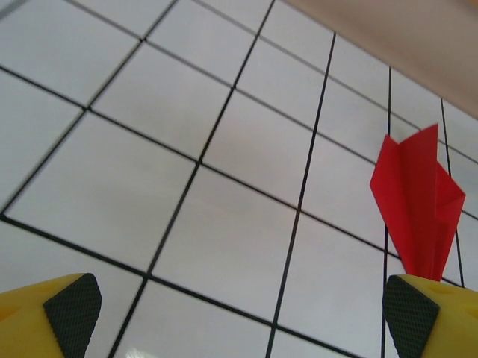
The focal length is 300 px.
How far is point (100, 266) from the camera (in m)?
0.19
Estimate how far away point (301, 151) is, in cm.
30.2
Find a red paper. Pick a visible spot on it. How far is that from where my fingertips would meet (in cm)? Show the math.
Where the fingertips would meet: pixel (242, 288), depth ≈ 9.4 cm
Red paper: pixel (420, 201), depth ≈ 30.3 cm
Ahead = object depth − fingertip depth = 30.3 − 9.4 = 20.9 cm
Right of the fingertips ≈ 18.8 cm
Down from the fingertips ≈ -1.3 cm
Distance = √(ahead² + right² + down²) = √(20.9² + 18.8² + (-1.3)²) = 28.1 cm
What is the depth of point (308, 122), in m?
0.33
